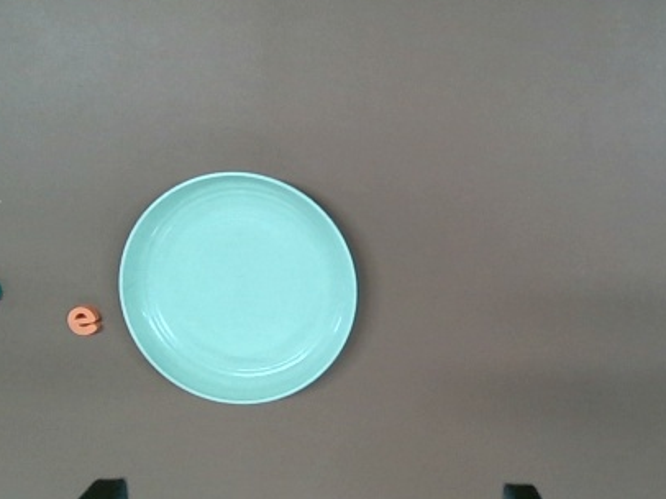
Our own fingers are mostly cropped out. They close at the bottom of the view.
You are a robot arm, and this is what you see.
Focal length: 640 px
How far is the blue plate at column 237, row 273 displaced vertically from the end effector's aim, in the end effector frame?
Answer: Up 0.010 m.
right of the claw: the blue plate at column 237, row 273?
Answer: No.
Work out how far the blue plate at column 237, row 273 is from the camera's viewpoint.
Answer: 0.543 m.
